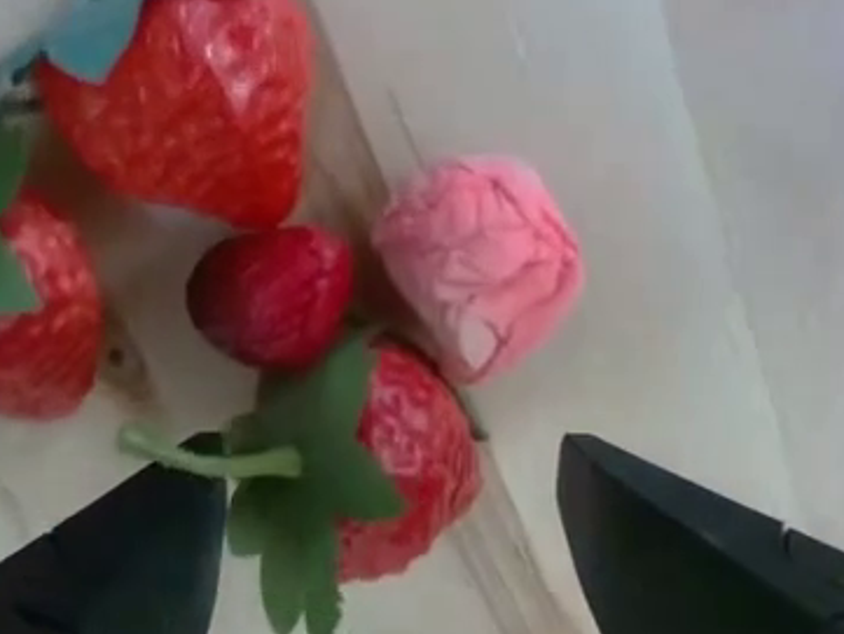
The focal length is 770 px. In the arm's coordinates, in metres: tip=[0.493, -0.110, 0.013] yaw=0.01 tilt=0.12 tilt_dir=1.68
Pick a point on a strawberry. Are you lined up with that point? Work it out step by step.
Strawberry: pixel (379, 457)
Where the gripper would land: (417, 468)
Gap right in the image ≈ -0.006 m
Gap up in the image ≈ 0.008 m
Image right, in the arm's axes = (cos(yaw), sin(yaw)) = (cos(0.01), sin(0.01)) = (1.000, 0.010)
Image up, in the arm's axes = (-sin(yaw), cos(yaw)) = (-0.010, 1.000)
Move = gap right · image right + gap up · image up = -0.006 · (1.000, 0.010) + 0.008 · (-0.010, 1.000) = (-0.006, 0.008) m
Goal = tip + move = (0.493, -0.110) + (-0.006, 0.008) = (0.487, -0.102) m
Distance to move = √((-0.006)² + 0.008²) = 0.010 m
Lined up (within 0.02 m)? 0.010 < 0.02, so yes
